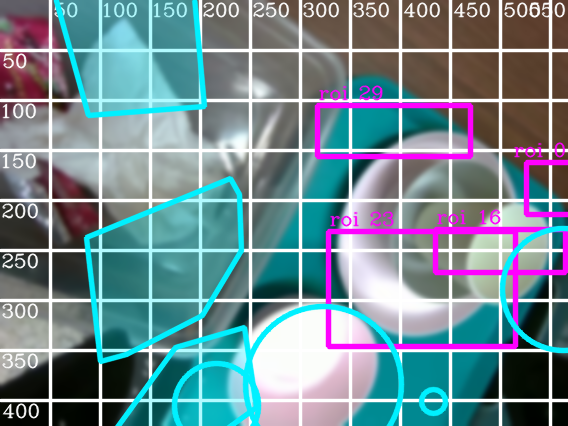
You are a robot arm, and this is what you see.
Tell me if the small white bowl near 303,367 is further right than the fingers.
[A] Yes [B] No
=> B
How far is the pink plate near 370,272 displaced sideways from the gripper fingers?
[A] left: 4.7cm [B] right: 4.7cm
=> B
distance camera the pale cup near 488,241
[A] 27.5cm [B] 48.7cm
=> A
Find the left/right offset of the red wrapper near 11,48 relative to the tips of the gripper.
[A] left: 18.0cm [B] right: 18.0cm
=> A
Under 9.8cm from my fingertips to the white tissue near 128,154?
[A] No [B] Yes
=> A
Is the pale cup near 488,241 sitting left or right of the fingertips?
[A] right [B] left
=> A
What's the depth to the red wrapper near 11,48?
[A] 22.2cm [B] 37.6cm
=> A
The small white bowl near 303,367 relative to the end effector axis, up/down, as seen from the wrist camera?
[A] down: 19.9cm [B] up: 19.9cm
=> A
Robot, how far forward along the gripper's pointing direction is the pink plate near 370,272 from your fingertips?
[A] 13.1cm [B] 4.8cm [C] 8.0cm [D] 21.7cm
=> D
